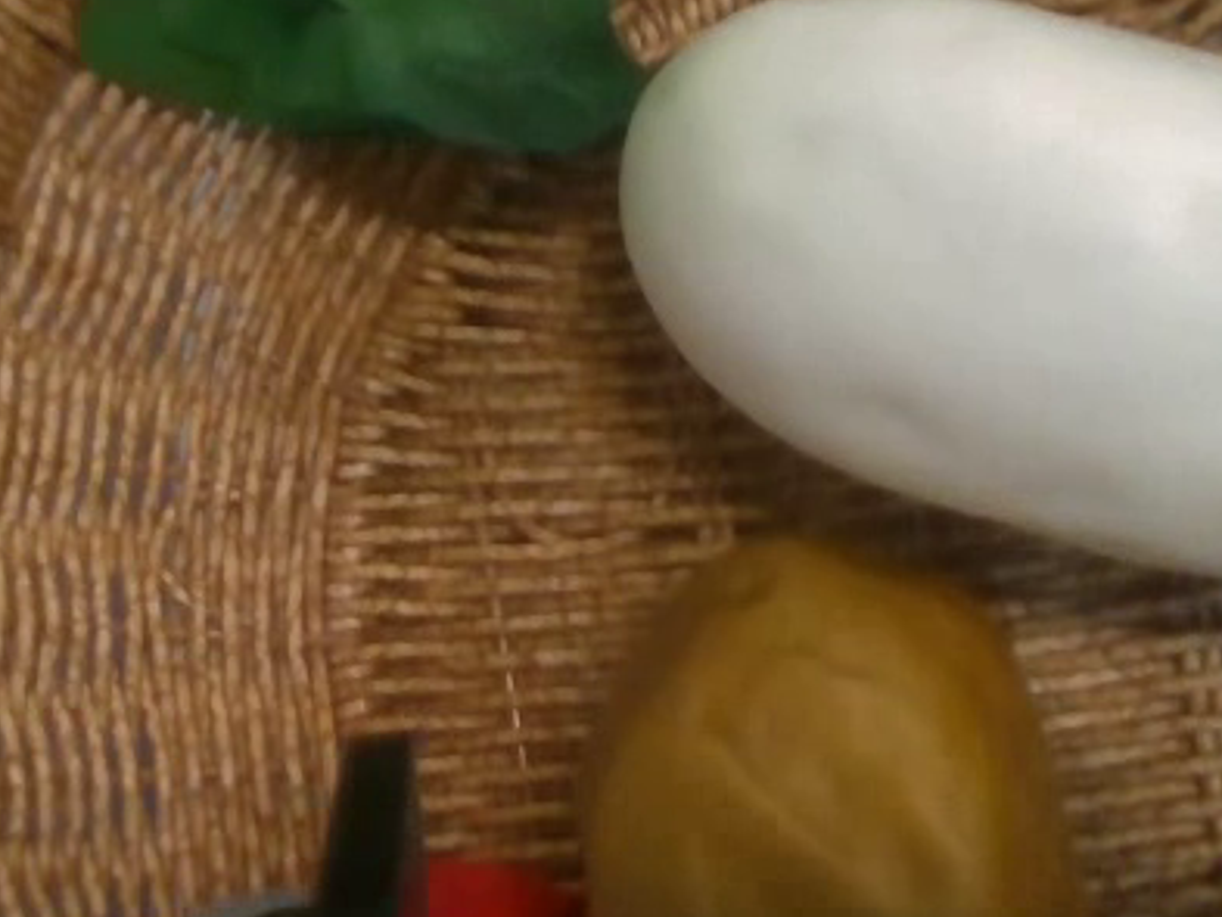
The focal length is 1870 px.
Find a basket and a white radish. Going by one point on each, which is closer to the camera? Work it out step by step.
Basket: pixel (138, 520), depth ~ 27.3 cm
White radish: pixel (1040, 309), depth ~ 20.2 cm
Comparison: 20.2 < 27.3
Closer: white radish
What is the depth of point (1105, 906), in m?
0.24
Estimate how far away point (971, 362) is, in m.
0.21
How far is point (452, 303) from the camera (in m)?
0.28
